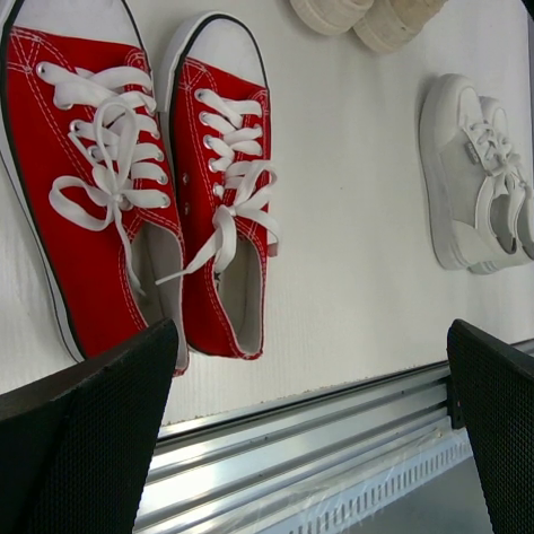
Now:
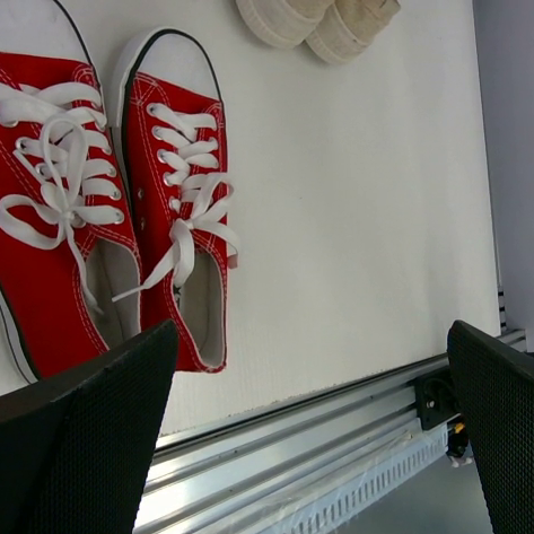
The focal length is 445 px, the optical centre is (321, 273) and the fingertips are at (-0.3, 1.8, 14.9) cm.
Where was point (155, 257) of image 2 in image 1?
[198, 242]
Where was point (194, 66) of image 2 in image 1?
[242, 51]
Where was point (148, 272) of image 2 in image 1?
[191, 257]
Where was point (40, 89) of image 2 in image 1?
[94, 73]
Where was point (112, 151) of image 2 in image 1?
[160, 136]
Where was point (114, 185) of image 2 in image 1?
[161, 169]
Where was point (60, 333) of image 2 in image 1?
[105, 313]
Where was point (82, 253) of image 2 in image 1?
[129, 235]
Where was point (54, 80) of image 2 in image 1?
[108, 64]
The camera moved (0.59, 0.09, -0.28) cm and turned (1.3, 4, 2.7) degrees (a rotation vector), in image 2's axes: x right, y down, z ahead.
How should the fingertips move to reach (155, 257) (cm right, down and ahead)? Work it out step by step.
Same point in image 1: (198, 242)
Lens distortion: small
With the camera's turn undone = (198, 242) rotated by (-1.3, -4, -2.7) degrees = (163, 258)
Shift in x = 163 - 155 = 8 px, too small to triangulate
Depth: about 27.3 cm
Right of the camera = (x - centre x) * depth / focal length = (155 - 321) * 27.3 / 445 = -10.2 cm
Down from the camera = (y - centre y) * depth / focal length = (257 - 273) * 27.3 / 445 = -1.0 cm
From the fingertips = (right, down, depth) - fingertips = (-10.2, -1.0, 27.3) - (-0.3, 1.8, 14.9) = (-9.9, -2.8, 12.4) cm
Between the fingers? no
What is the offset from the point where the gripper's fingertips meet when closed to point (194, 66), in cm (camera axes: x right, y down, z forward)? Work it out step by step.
Same point in image 1: (242, 51)
Lens distortion: small
With the camera's turn undone = (242, 51) rotated by (-1.3, -4, -2.7) degrees = (200, 65)
Shift in x = 200 - 194 = 6 px, too small to triangulate
Depth: about 31.8 cm
Right of the camera: about -9.2 cm
Down from the camera: about -15.0 cm
From the fingertips = (right, down, depth) - fingertips = (-9.2, -15.0, 31.8) - (-0.3, 1.8, 14.9) = (-8.9, -16.8, 16.9) cm
Between the fingers? no
